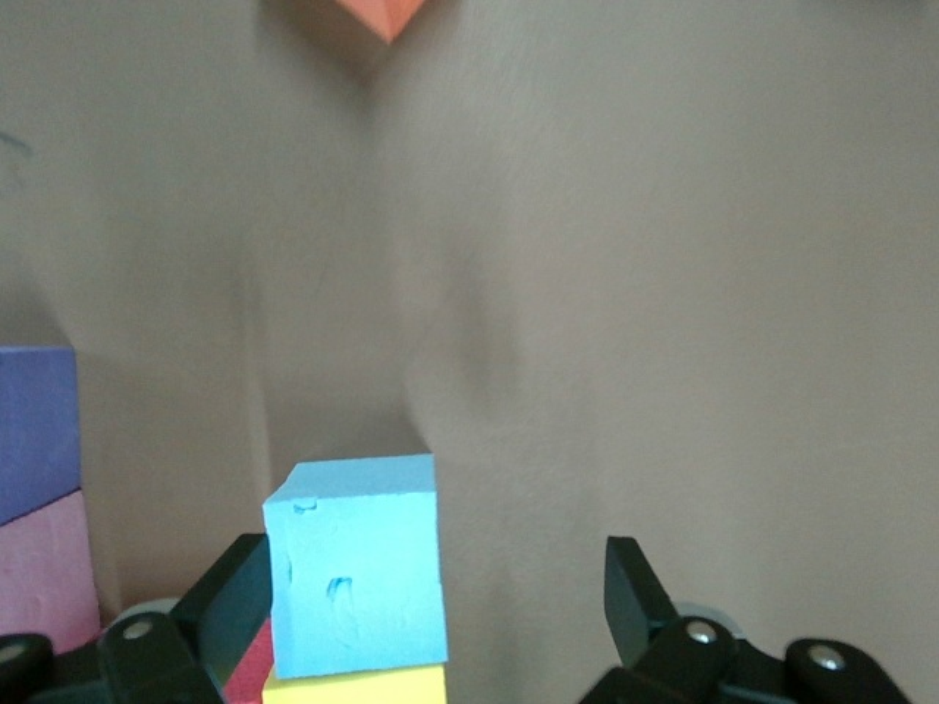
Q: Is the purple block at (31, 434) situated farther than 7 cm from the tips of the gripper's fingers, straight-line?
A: Yes
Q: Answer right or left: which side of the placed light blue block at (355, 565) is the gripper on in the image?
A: right
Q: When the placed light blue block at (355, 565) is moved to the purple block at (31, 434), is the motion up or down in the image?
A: up
